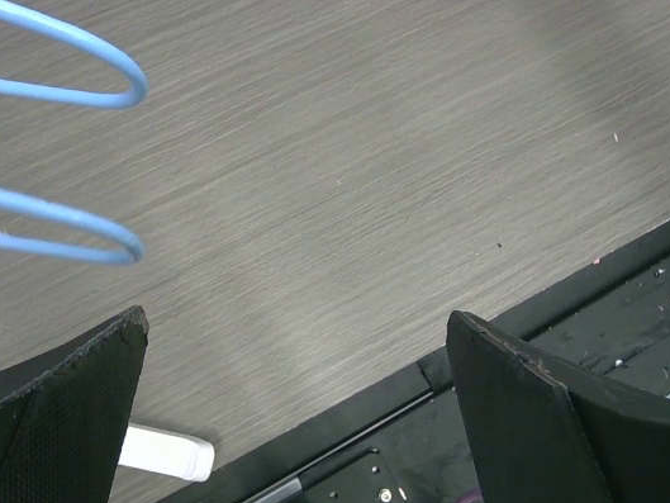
the point at column 524, row 382/the point at column 522, row 71 closer to camera	the point at column 524, row 382
farther item, the point at column 537, row 403 vs the point at column 104, row 123	the point at column 104, row 123
larger camera distance the point at column 435, row 31 or the point at column 207, row 395	the point at column 435, row 31
